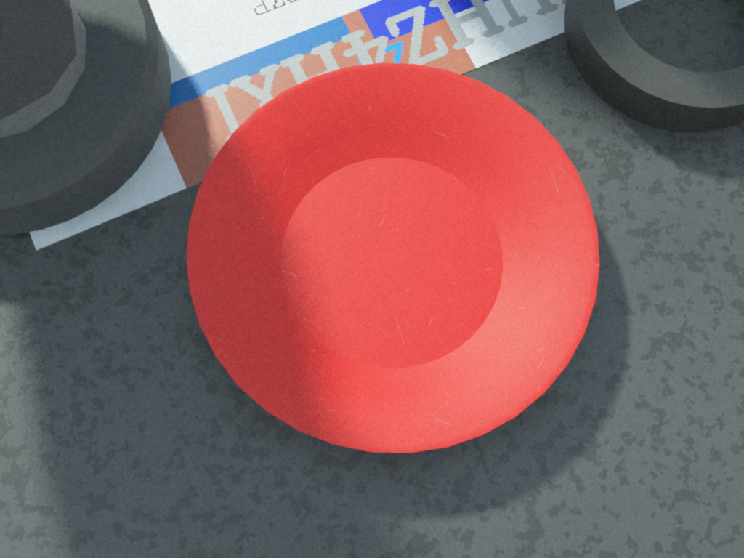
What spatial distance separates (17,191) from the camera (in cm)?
35.9

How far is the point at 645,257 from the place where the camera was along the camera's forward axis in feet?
1.283

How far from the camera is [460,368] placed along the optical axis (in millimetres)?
367

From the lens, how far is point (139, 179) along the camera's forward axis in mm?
399

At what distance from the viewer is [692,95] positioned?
388mm

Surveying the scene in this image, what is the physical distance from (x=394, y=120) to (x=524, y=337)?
0.112 meters

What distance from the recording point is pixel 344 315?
1.238 feet

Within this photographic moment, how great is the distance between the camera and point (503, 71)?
41.8 centimetres

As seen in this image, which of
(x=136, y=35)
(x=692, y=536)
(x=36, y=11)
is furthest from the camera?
(x=136, y=35)

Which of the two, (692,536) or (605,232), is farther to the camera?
(605,232)

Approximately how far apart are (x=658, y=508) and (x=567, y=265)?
105mm

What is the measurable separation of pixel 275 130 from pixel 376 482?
0.510 ft

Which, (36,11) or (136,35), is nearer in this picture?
(36,11)

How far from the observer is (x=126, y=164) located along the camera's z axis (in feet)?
1.259

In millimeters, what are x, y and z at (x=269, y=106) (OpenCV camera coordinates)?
(-44, -75, 386)

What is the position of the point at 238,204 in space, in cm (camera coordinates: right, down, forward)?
(-5.7, -3.2, 38.0)

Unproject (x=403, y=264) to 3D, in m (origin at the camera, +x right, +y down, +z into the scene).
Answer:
(0.014, -0.006, 0.385)

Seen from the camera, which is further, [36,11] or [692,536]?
[692,536]

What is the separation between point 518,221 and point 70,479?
0.704 feet

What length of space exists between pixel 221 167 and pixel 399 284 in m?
0.091

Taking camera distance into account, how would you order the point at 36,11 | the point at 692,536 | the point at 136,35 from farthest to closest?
the point at 136,35
the point at 692,536
the point at 36,11

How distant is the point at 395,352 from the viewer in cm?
37.3

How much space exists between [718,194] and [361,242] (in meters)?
0.162
